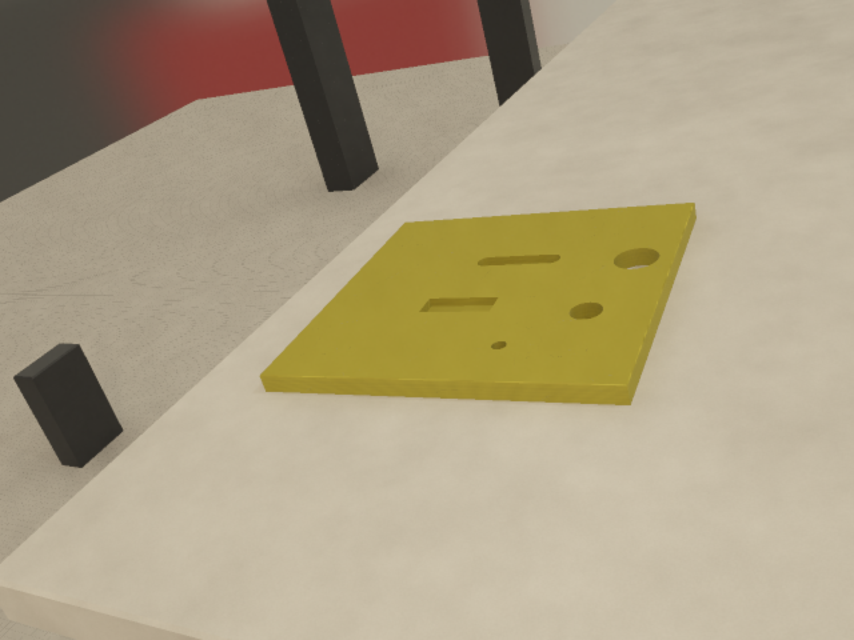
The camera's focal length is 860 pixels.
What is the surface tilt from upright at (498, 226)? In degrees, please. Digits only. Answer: 90
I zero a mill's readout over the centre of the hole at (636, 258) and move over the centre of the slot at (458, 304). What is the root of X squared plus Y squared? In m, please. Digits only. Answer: 0.106
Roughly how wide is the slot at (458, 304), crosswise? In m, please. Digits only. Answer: 0.016
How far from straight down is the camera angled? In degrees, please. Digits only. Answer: 63
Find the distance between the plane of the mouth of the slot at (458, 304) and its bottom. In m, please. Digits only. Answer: 0.005
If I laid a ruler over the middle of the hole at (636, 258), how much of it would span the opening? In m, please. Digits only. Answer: 0.026
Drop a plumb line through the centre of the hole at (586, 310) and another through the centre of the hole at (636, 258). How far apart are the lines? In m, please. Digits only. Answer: 0.061
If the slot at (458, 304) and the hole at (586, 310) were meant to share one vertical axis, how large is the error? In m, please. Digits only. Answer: 0.079
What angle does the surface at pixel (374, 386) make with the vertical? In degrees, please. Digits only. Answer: 1
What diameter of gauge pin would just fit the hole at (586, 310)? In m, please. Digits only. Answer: 0.018
